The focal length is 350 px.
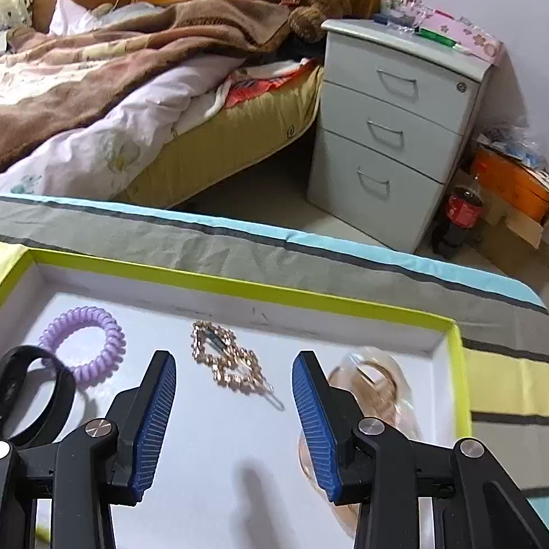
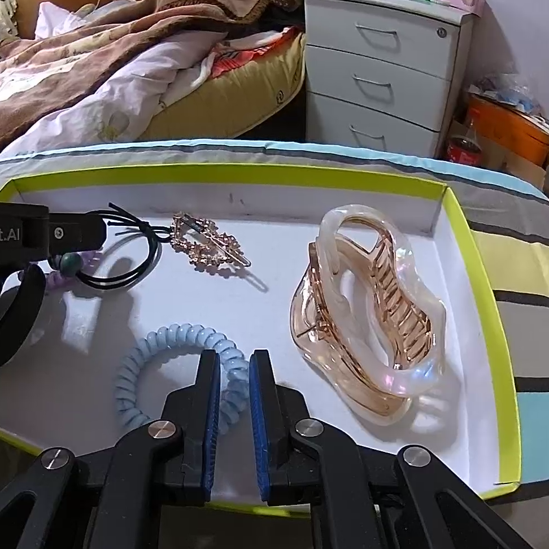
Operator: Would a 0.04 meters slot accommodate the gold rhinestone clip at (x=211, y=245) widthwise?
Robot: Yes
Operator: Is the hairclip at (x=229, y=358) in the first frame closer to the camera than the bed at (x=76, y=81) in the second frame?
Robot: Yes
